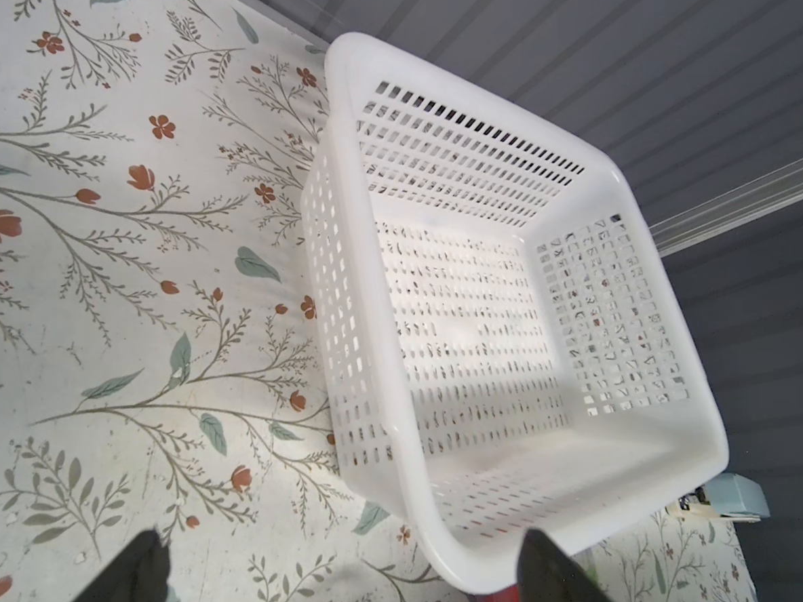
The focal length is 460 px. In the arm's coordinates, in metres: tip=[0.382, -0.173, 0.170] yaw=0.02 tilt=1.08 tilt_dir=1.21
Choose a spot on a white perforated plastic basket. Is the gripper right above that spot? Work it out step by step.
White perforated plastic basket: pixel (522, 403)
Spot straight below the gripper: (150, 554)
Gap right in the image ≈ 0.289 m
Gap up in the image ≈ 0.107 m
Image right, in the arm's axes = (cos(yaw), sin(yaw)) = (cos(0.02), sin(0.02)) = (1.000, 0.020)
Image up, in the arm's axes = (-sin(yaw), cos(yaw)) = (-0.020, 1.000)
Move = gap right × image right + gap up × image up = 0.289 × (1.000, 0.020) + 0.107 × (-0.020, 1.000) = (0.287, 0.113) m
Goal = tip + move = (0.382, -0.173) + (0.287, 0.113) = (0.669, -0.060) m
Length of the move = √(0.287² + 0.113²) = 0.308 m
Lined up (within 0.02 m)? 0.308 ≥ 0.02, so no
